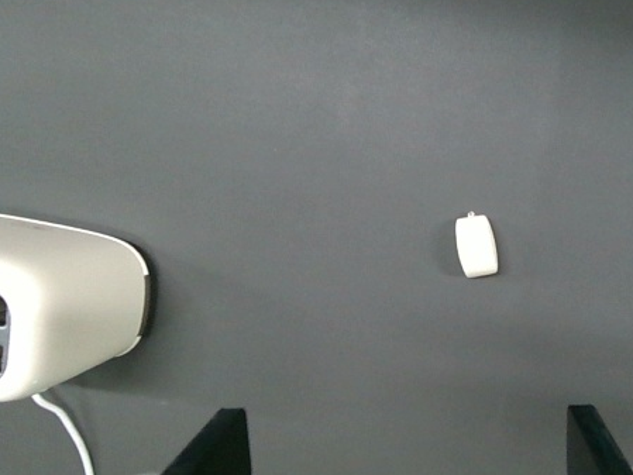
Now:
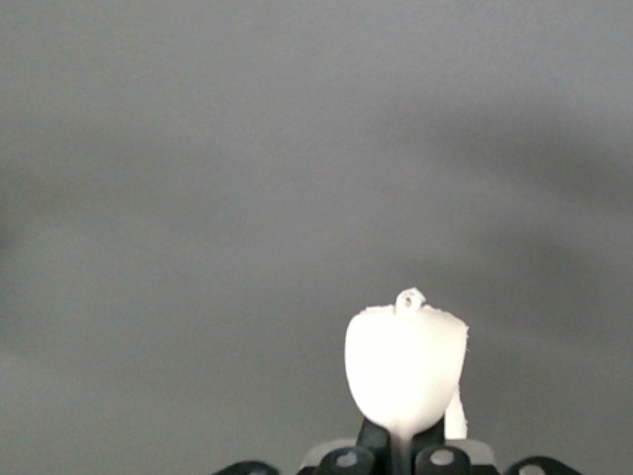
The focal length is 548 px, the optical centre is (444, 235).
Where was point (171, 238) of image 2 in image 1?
[286, 289]
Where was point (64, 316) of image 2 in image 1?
[214, 354]
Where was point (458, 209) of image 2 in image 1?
[453, 245]
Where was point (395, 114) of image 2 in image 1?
[411, 196]
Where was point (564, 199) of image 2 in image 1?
[511, 230]
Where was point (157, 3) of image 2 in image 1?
[285, 156]
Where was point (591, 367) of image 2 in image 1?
[551, 339]
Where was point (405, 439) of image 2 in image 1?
moved
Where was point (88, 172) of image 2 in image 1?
[240, 254]
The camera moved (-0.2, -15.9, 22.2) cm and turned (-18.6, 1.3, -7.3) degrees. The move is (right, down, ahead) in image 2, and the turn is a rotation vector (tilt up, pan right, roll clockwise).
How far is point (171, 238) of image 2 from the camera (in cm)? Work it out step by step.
In image 1: (286, 289)
Lens distortion: small
Corrected for the turn = (286, 289) rotated by (18.6, -1.3, 7.3) degrees = (274, 87)
Shift in y = 87 − 238 = -151 px
Pixels from centre = 87 − 235 = -148 px
Depth = (focal length × move down − pixels from centre × move ahead) / shift = (548 × (-15.9) − (-148) × 22.2) / (-151) = (-8713.2 − (-3285.6)) / (-151) = -5427.6 / (-151) = 35.9 cm
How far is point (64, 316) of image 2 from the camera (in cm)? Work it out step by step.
In image 1: (214, 354)
Lens distortion: small
Corrected for the turn = (214, 354) rotated by (18.6, -1.3, 7.3) degrees = (199, 144)
Shift in y = 144 − 316 = -172 px
Pixels from centre = 144 − 235 = -91 px
Depth = (focal length × move down − pixels from centre × move ahead) / shift = (548 × (-15.9) − (-91) × 22.2) / (-172) = (-8713.2 − (-2020.2)) / (-172) = -6693 / (-172) = 38.9 cm
